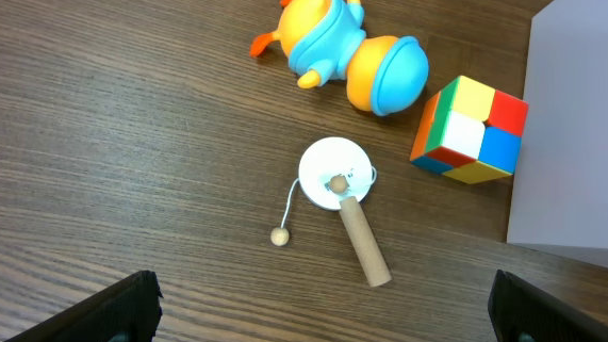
Considering only the image's vertical axis, the way the wooden handle at 366,249 lies from the colour cube at 466,145 is down.
The horizontal direction the wooden handle at 366,249 must move in the image to reach the colour cube at 466,145 is right.
